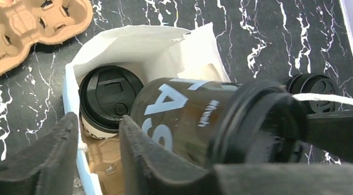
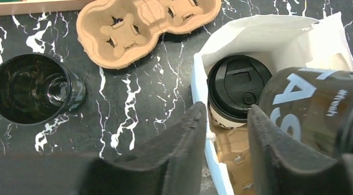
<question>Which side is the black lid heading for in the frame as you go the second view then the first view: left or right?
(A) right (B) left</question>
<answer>(B) left</answer>
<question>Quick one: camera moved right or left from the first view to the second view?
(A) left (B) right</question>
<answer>(A) left</answer>
